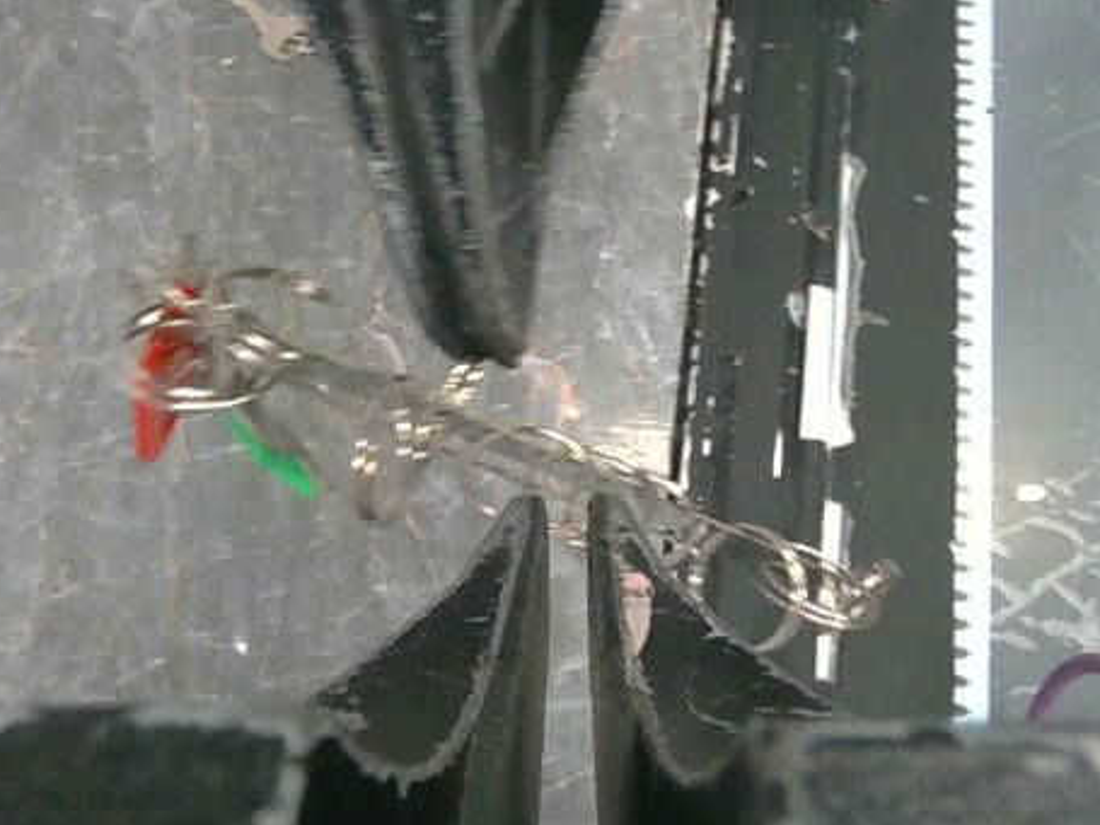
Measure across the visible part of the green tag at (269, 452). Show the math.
Real size ≈ 4.6 cm
Edges: (231, 423), (318, 488)
Size in the image = sqrt((318 - 231)^2 + (488 - 423)^2) = 109 px
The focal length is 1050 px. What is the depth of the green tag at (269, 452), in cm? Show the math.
Distance from the camera = focal length * real size / size in the image = 1050 * 4.6 / 109 = 44.3 cm
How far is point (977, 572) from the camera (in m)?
0.416
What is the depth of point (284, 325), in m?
0.447
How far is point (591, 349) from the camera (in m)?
0.446
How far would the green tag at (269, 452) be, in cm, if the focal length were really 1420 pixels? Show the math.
Distance from the camera = focal length * real size / size in the image = 1420 * 4.6 / 109 = 59.9 cm
